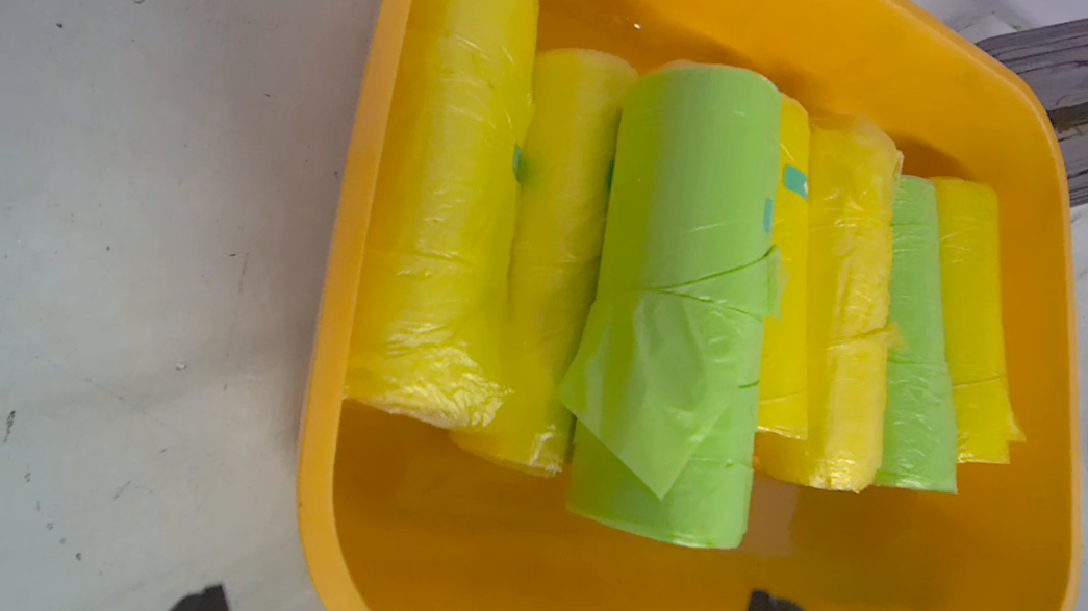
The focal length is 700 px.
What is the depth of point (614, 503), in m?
0.19
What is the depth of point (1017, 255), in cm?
34.8
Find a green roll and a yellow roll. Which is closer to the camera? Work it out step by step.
Green roll: pixel (922, 440), depth: about 29.8 cm
Yellow roll: pixel (430, 323), depth: about 19.1 cm
Depths: 19.1 < 29.8
Answer: yellow roll
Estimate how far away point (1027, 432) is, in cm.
33.1
